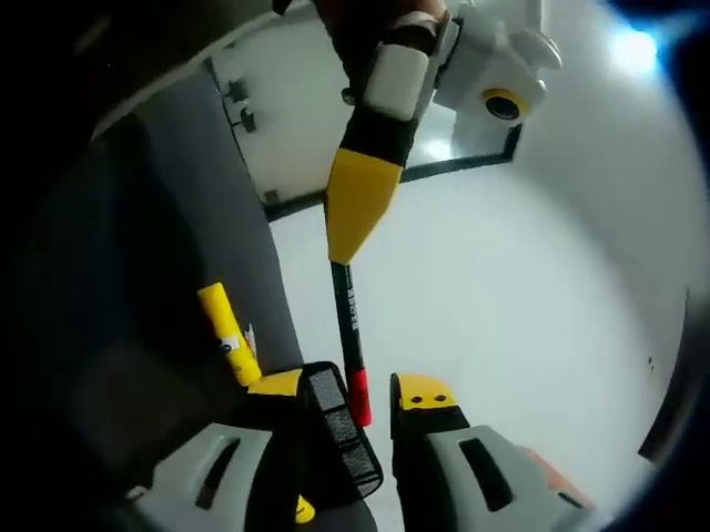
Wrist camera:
greater camera distance (the yellow glue stick at 227,333, the red cap at 358,399)	yellow glue stick
3D dist the yellow glue stick at 227,333 to the spot at pixel 245,330 (centimetres)	9.5
lens-to-spot at pixel 183,236 distance (centimetres)	19.4
d_depth(the spot at pixel 365,388, the spot at pixel 423,396) (centimetres)	3.7
